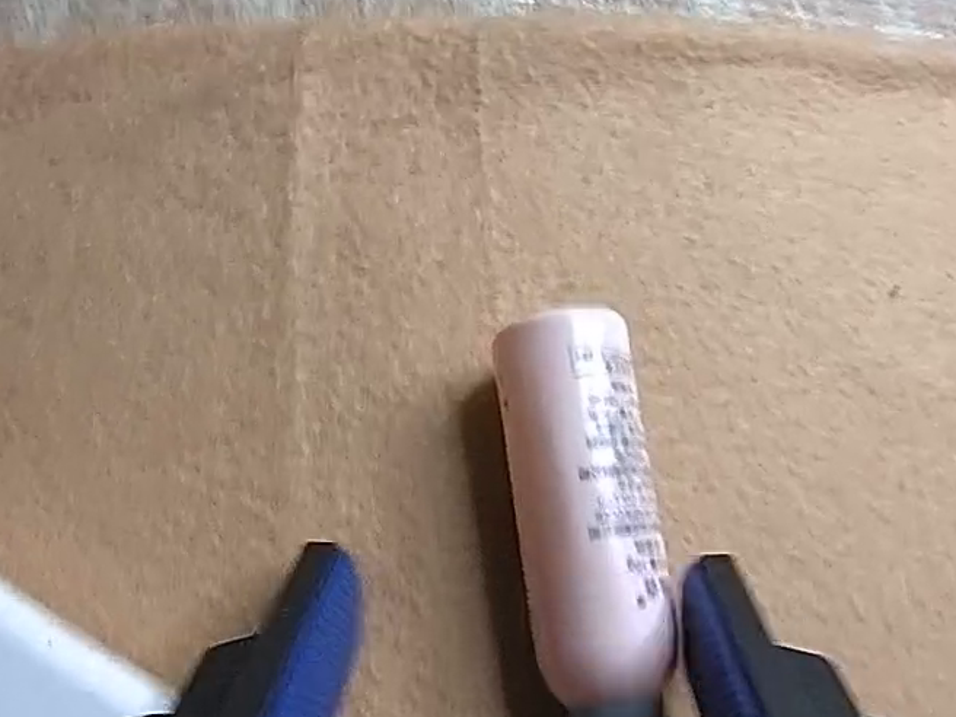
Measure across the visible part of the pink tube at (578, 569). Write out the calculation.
True size ≈ 2.0 cm
Edges: (523, 577), (668, 557)
Apparent size = √((668 − 523)² + (577 − 557)²) = 146 px
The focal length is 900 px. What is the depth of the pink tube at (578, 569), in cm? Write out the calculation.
Depth = focal length × true size ÷ apparent size = 900 × 2.0 ÷ 146 = 12.3 cm
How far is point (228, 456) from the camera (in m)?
0.13
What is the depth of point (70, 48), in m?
0.15
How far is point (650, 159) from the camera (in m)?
0.16
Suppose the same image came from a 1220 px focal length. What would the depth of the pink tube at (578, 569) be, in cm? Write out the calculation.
Depth = focal length × true size ÷ apparent size = 1220 × 2.0 ÷ 146 = 16.7 cm
